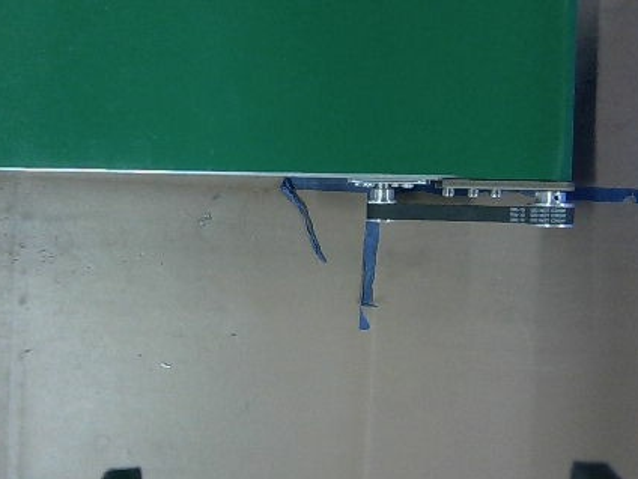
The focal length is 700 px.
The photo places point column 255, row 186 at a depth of 48.9 centimetres.
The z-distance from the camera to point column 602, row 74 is 48.7 centimetres.
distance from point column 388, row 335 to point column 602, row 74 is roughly 23.3 centimetres
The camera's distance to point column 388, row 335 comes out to 49.5 centimetres.
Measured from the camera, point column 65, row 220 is 48.9 centimetres away.
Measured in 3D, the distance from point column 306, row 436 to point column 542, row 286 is 19.6 centimetres.
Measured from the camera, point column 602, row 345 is 49.7 centimetres away.
